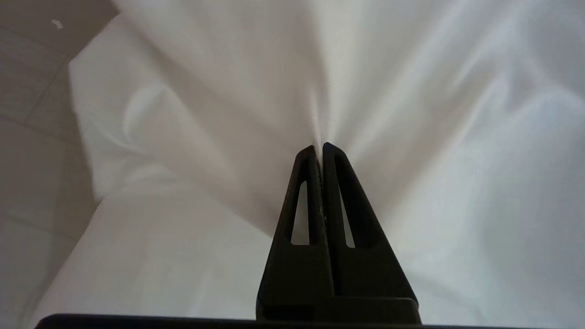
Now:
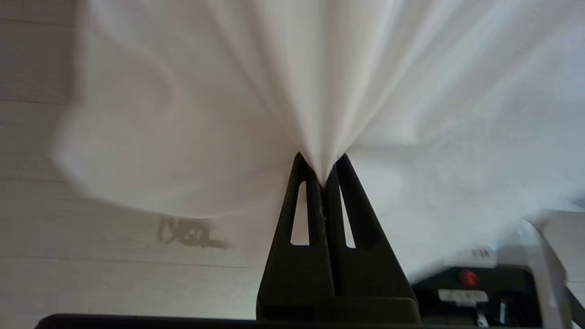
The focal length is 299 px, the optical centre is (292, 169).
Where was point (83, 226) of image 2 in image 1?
out of view
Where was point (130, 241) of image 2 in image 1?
out of view
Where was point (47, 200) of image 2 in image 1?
out of view
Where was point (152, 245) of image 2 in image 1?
out of view
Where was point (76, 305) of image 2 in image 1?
out of view
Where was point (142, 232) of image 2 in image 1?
out of view
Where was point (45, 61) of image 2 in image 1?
out of view
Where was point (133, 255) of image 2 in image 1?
out of view
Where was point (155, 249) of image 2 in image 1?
out of view
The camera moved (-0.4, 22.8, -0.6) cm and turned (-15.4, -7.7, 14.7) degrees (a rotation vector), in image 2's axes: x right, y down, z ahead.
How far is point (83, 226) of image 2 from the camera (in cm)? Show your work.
In image 1: out of view, so can't triangulate
Depth by eye ≈ 74.8 cm
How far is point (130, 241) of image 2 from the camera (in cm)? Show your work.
In image 1: out of view, so can't triangulate
Depth by eye ≈ 75.8 cm
